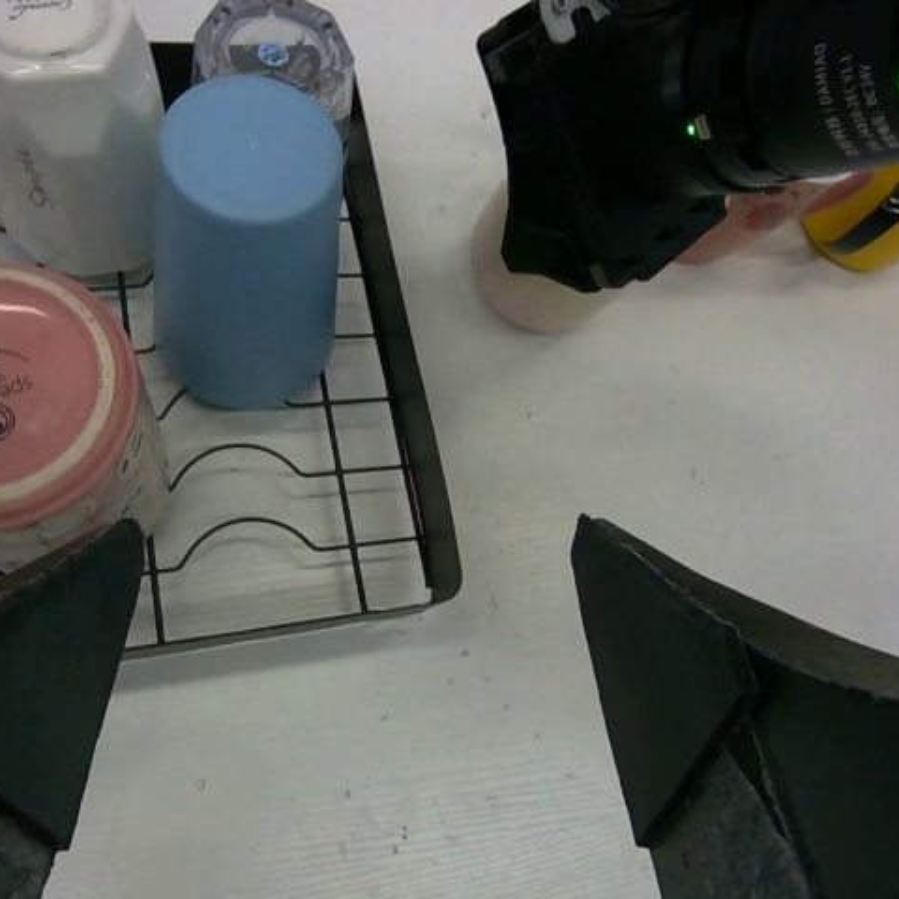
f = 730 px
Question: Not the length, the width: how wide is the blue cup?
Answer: 2.5 inches.

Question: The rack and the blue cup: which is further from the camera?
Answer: The rack.

